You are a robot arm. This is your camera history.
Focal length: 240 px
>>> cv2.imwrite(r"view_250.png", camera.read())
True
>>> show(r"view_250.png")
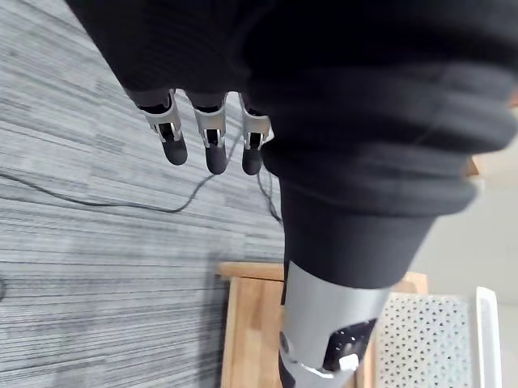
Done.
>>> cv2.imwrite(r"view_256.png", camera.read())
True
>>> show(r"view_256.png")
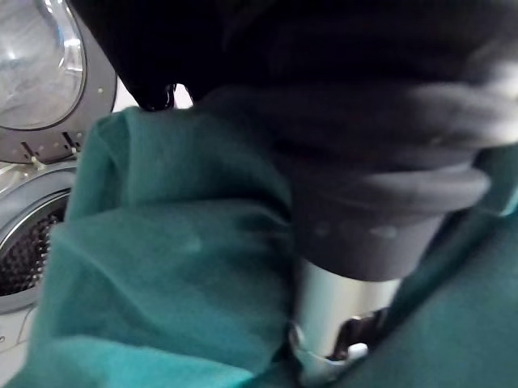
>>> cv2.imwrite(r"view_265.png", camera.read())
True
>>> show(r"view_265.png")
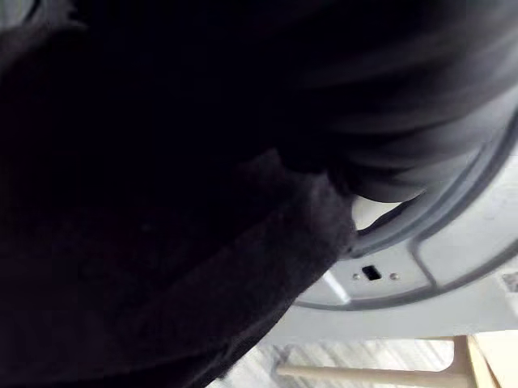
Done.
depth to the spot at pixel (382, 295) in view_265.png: 29.4 cm
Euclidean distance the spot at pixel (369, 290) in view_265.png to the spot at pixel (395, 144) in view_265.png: 27.4 cm
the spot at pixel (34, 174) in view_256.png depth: 50.3 cm
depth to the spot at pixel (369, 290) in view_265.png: 30.3 cm
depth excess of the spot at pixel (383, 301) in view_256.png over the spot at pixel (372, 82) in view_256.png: 2.9 cm
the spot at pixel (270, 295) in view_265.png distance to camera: 7.5 cm
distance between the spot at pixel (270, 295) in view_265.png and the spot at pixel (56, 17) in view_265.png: 12.3 cm
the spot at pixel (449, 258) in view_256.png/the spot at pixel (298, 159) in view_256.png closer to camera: The spot at pixel (298, 159) in view_256.png
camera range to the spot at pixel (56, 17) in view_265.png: 8.7 cm
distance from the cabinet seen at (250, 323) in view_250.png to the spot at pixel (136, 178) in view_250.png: 46.9 cm
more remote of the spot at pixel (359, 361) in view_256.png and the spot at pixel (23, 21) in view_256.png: The spot at pixel (23, 21) in view_256.png
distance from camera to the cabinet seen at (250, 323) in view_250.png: 61.7 cm
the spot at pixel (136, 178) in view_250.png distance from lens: 63.1 cm
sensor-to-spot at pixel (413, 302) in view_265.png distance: 27.0 cm
